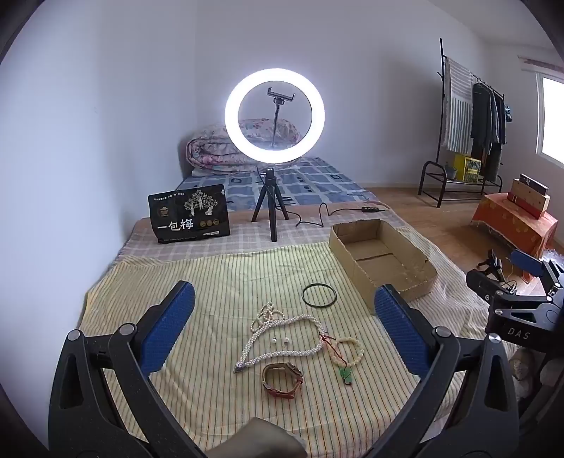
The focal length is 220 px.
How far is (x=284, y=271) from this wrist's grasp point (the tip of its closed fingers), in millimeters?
366

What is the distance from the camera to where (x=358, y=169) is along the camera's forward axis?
1.953 metres

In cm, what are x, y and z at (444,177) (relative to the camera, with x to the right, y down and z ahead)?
(145.7, -40.8, 152.9)

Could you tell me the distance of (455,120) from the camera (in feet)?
4.549

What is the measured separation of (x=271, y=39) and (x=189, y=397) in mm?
2063

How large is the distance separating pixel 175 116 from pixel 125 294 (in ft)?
3.471

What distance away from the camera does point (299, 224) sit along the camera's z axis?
687 millimetres

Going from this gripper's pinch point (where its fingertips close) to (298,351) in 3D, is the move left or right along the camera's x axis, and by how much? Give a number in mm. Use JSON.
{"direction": "right", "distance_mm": 26}

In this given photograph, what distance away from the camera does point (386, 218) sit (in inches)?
28.16

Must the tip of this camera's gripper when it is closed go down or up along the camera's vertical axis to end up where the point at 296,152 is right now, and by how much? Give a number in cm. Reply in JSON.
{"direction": "up", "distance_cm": 22.3}

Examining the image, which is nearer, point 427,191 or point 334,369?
point 334,369

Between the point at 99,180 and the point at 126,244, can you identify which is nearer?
the point at 99,180

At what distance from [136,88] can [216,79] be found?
105.3cm

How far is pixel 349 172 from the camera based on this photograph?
77.18 inches

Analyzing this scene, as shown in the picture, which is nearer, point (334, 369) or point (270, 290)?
point (334, 369)

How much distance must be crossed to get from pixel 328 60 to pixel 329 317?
75.24 inches

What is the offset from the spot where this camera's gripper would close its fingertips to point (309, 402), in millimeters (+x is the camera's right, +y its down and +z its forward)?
(37, 219, 95)

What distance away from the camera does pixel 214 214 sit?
0.602 m

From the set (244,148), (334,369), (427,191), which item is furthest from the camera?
(427,191)

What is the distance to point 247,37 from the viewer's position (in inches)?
50.22

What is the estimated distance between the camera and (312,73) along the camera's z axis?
1489mm

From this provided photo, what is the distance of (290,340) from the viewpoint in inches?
12.88

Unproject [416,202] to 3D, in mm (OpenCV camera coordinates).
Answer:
(1222, -183, 1721)

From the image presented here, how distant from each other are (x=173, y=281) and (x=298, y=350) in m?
0.312

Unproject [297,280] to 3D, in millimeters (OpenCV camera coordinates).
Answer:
(32, 127, 460)

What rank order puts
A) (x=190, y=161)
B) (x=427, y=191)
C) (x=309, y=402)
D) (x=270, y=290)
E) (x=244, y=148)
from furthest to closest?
1. (x=427, y=191)
2. (x=190, y=161)
3. (x=244, y=148)
4. (x=270, y=290)
5. (x=309, y=402)

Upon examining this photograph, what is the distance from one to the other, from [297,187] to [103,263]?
897 millimetres
